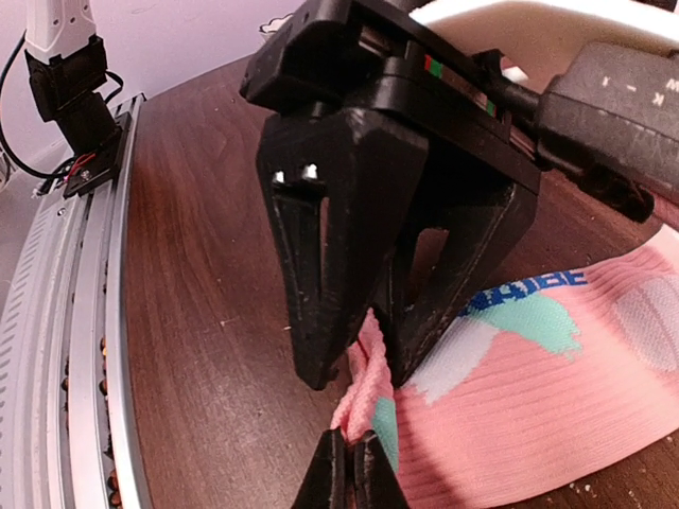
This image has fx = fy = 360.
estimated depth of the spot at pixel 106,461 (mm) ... 117
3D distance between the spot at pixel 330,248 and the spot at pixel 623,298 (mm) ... 124
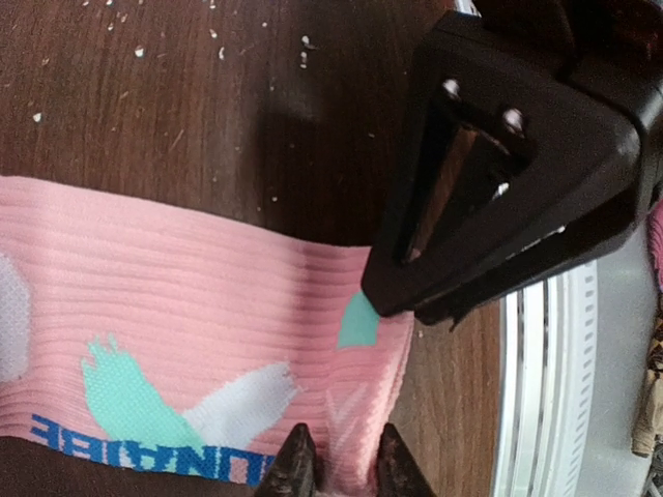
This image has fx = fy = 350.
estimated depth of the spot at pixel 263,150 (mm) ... 115
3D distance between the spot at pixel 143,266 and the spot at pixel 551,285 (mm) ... 218
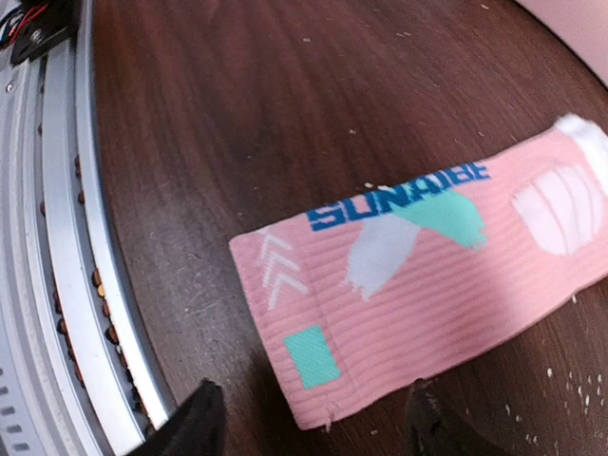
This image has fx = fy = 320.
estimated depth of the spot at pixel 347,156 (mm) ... 149
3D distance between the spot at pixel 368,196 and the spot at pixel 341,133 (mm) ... 36
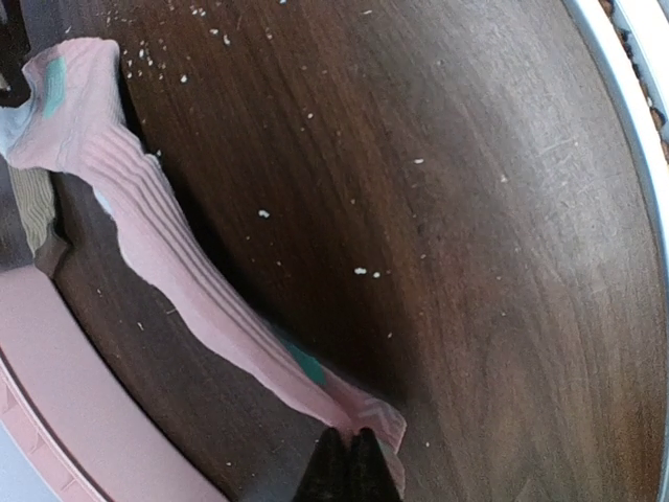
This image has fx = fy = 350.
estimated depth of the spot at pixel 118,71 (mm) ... 158
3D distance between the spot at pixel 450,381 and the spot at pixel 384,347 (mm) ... 35
